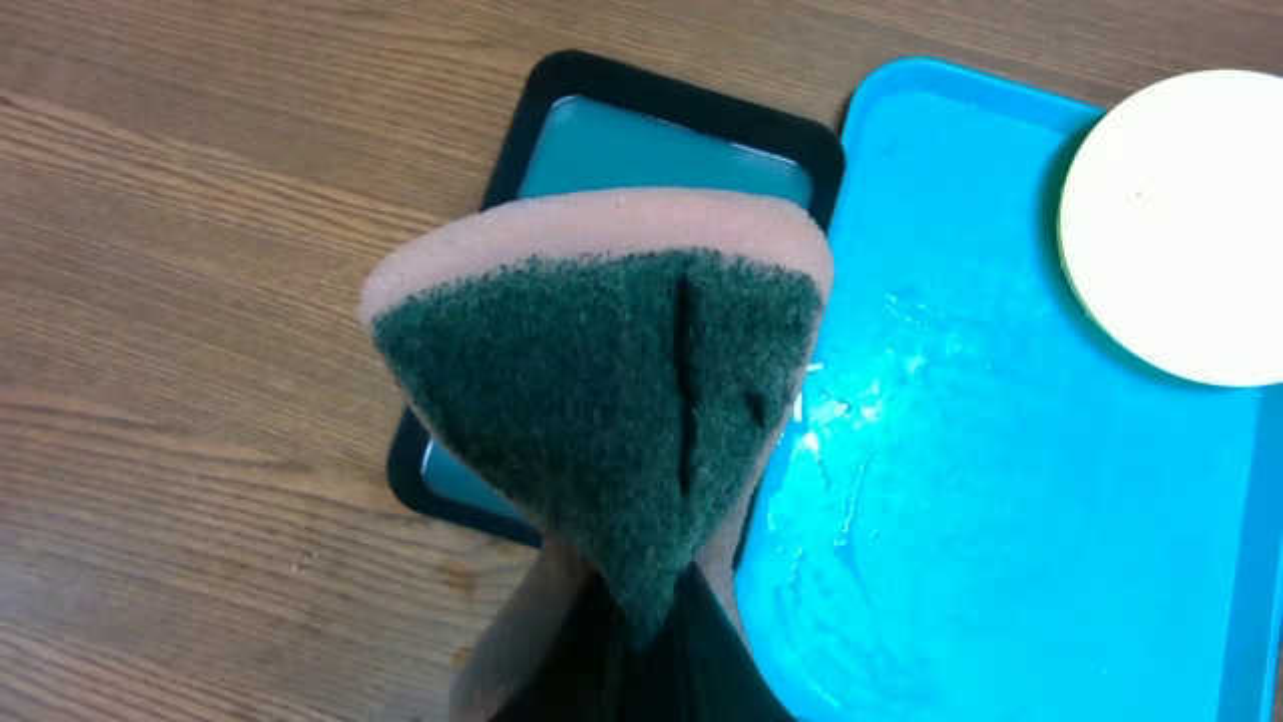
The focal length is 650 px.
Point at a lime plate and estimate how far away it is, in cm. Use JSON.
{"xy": [1183, 221], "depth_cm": 39.8}
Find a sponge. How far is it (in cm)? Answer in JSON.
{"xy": [600, 382], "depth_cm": 7.6}
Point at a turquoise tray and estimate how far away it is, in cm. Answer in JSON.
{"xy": [1003, 482], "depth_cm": 37.5}
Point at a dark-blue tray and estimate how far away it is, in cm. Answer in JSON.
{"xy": [600, 131], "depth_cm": 40.0}
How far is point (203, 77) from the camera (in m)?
0.40
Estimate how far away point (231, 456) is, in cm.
36.4
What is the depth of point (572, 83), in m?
0.39
